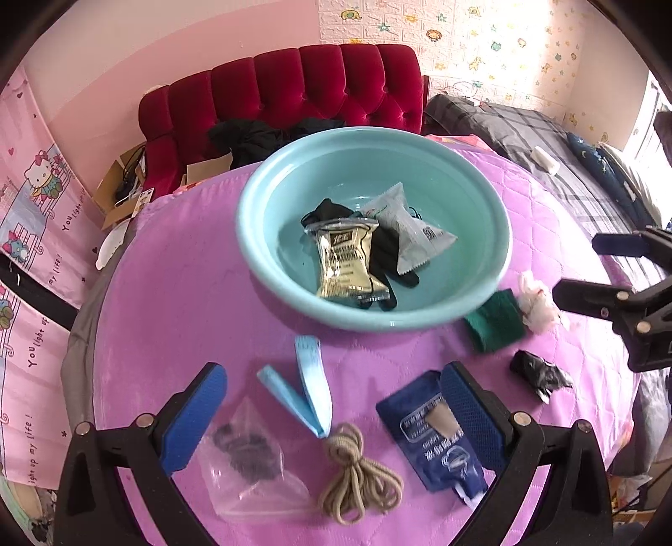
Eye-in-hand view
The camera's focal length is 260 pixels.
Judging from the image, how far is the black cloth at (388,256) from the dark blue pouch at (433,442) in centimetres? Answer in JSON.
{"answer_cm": 19.8}
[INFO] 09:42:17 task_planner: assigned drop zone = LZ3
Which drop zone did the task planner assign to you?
LZ3
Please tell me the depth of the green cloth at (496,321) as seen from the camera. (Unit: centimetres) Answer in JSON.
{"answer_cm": 24.4}
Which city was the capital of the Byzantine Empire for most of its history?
Constantinople
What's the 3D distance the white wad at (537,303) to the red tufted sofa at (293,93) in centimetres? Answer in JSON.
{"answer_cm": 106.8}
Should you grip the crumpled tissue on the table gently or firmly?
Gently
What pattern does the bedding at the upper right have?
Dark and light plaid
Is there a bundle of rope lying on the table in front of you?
Yes, a tied bundle of beige rope is lying on the table.
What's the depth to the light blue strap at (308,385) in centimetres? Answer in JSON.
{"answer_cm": 20.7}
